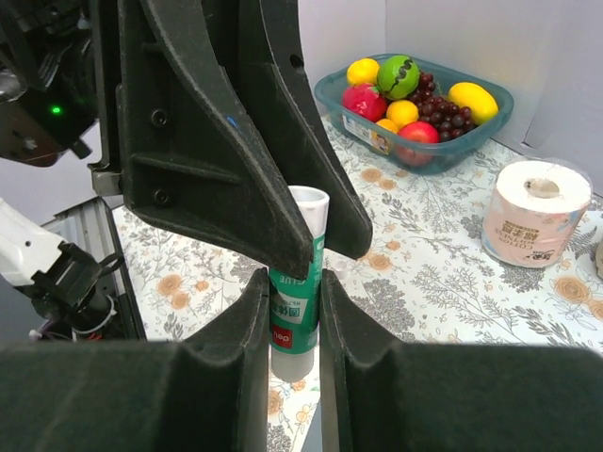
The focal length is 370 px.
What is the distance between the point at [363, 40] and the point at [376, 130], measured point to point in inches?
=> Roughly 13.0 in.
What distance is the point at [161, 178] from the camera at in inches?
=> About 5.6 in from the camera.
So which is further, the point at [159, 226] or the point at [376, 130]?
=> It's the point at [376, 130].
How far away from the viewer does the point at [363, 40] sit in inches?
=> That's 33.6 in.
